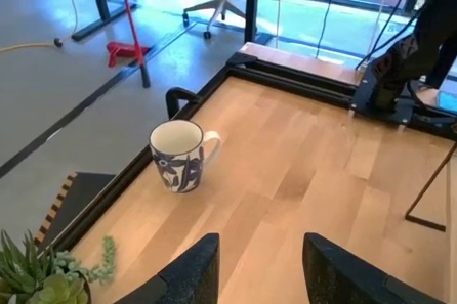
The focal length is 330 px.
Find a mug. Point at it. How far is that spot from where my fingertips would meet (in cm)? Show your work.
Where the fingertips would meet: pixel (260, 245), depth ≈ 11.0 cm
Mug: pixel (177, 138), depth ≈ 53.8 cm
Forward = object depth - fingertip depth = 53.8 - 11.0 = 42.8 cm
Right of the fingertips ≈ -9.4 cm
Down from the fingertips ≈ -9.8 cm
Distance = √(forward² + right² + down²) = √(42.8² + (-9.4)² + (-9.8)²) = 44.9 cm
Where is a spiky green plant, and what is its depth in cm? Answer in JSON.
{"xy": [60, 297], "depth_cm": 39.3}
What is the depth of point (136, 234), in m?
0.54
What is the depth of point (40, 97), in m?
2.23
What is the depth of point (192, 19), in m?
3.00
